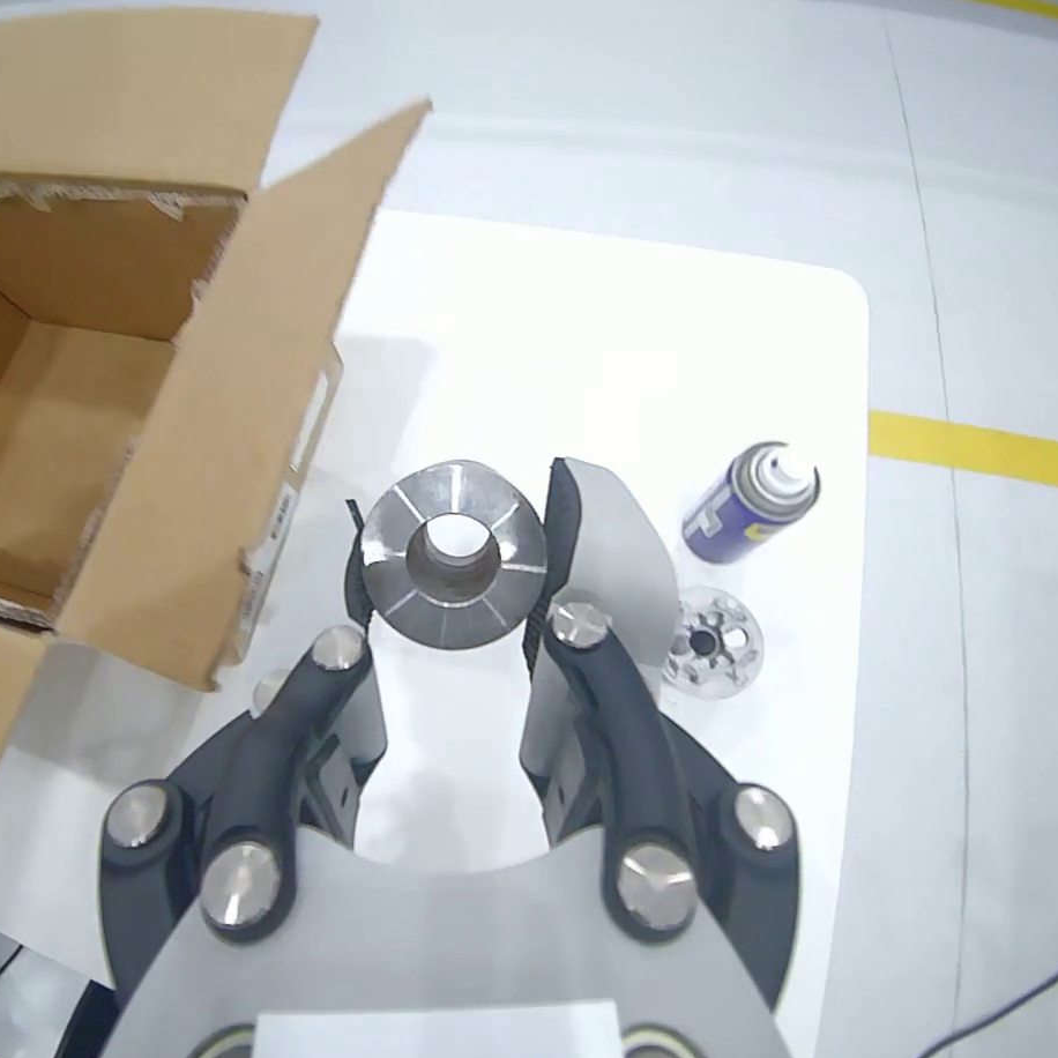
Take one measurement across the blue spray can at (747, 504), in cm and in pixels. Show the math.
True size ≈ 3.9 cm
Endpoints: (719, 481), (778, 531)
Apparent size = √((778 - 719)² + (531 - 481)²) = 77 px
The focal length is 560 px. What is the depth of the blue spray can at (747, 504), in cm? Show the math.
Distance from the camera = focal length × true size / apparent size = 560 × 3.9 / 77 = 28.4 cm
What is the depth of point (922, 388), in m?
1.057
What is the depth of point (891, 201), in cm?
123.8
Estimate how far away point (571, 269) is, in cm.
44.6
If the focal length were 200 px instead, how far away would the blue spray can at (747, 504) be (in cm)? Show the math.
Distance from the camera = focal length × true size / apparent size = 200 × 3.9 / 77 = 10.1 cm
